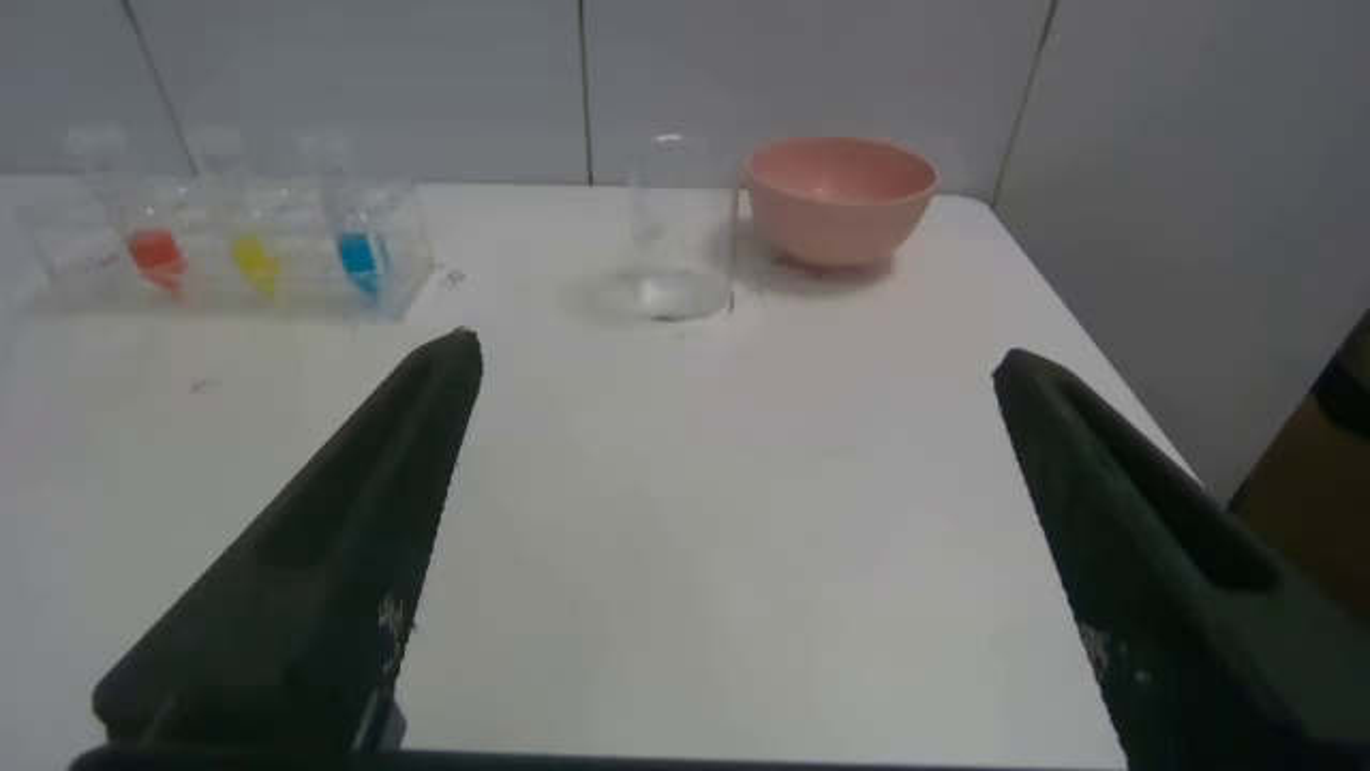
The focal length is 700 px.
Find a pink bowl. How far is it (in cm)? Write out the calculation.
Location: (848, 223)
Opposite edges: (752, 202), (927, 202)
Size in the image = 927 - 752 = 175 px
Actual size ~ 12.5 cm
Depth = focal length * actual size / size in the image = 700 * 12.5 / 175 = 50.0 cm
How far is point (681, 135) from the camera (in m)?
0.657
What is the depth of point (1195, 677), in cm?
7.3
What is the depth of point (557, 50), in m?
0.614
